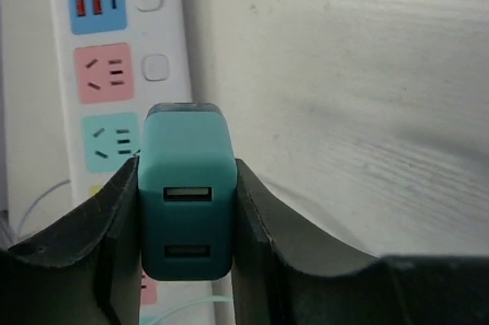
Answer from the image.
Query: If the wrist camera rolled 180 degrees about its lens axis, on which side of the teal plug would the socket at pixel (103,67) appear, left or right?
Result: Right
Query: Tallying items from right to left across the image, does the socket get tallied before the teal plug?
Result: No
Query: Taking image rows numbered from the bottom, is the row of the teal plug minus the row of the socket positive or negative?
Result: Negative
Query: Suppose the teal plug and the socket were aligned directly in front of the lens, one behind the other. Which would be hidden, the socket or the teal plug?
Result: The socket
